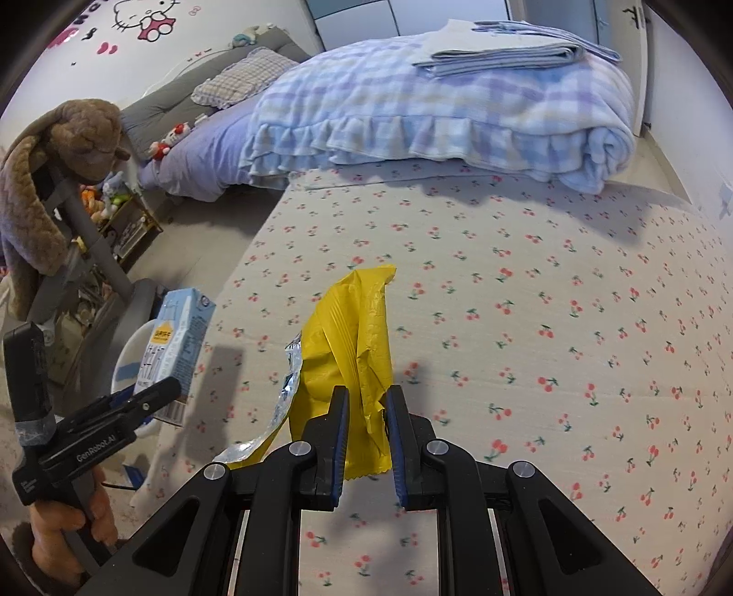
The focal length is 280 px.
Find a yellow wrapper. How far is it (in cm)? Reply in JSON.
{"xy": [344, 336], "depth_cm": 13.2}
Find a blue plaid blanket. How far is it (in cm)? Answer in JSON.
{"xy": [357, 104], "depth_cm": 31.2}
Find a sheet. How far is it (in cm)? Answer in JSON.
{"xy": [561, 328], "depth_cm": 20.3}
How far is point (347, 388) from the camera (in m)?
0.11
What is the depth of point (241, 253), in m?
0.91
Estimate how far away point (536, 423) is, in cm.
17.5
